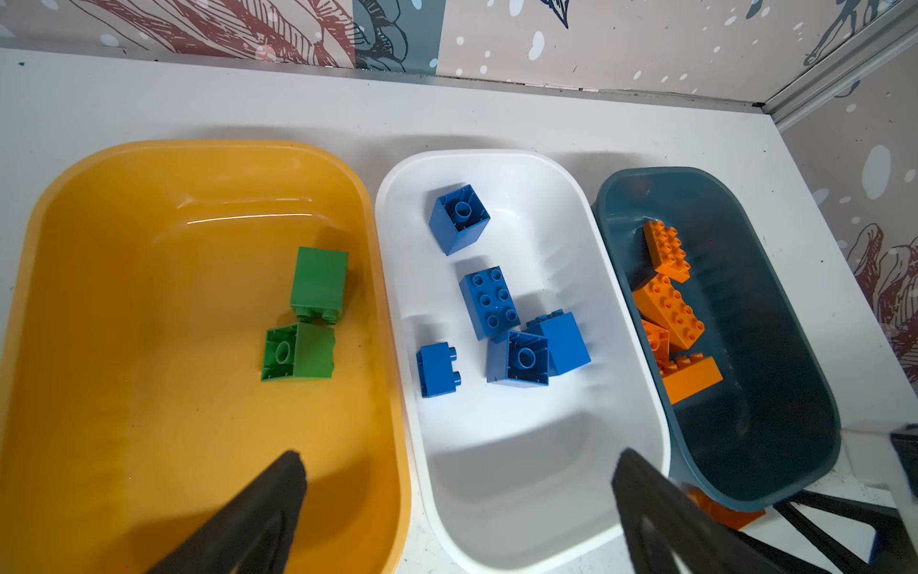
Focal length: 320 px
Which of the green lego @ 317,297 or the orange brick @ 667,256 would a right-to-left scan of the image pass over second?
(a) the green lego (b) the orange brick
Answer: (a) the green lego
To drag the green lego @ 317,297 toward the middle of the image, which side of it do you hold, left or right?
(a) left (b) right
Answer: (b) right
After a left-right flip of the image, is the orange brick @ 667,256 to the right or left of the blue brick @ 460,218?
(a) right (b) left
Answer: (b) left
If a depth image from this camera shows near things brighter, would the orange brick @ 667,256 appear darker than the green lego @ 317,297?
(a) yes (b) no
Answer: (a) yes
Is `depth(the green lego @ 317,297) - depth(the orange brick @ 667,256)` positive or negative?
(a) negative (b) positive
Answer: (a) negative
